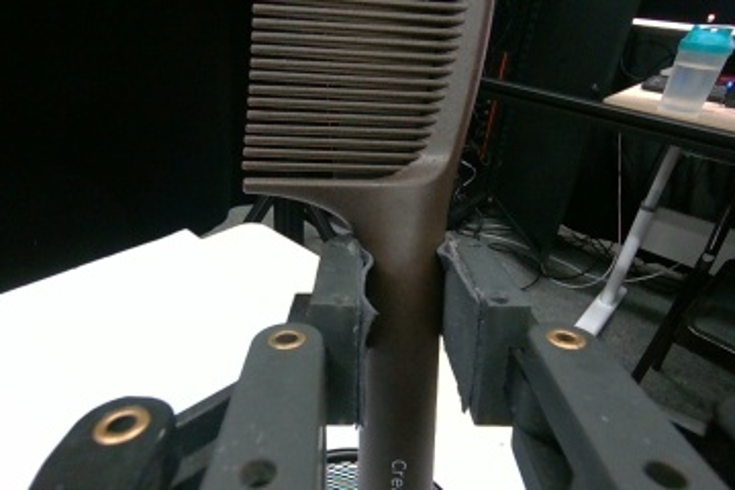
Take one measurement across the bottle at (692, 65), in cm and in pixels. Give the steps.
True size ≈ 7.8 cm
Edges: (677, 58), (715, 77)
Apparent size = √((715 − 677)² + (77 − 58)²) = 42 px
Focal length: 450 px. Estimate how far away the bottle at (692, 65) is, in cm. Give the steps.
Distance from the camera = focal length × true size / apparent size = 450 × 7.8 / 42 = 83.6 cm
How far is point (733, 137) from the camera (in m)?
0.705
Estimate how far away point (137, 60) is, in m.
0.577
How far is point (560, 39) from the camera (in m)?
1.449
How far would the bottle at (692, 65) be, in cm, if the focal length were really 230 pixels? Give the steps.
Distance from the camera = focal length × true size / apparent size = 230 × 7.8 / 42 = 42.7 cm
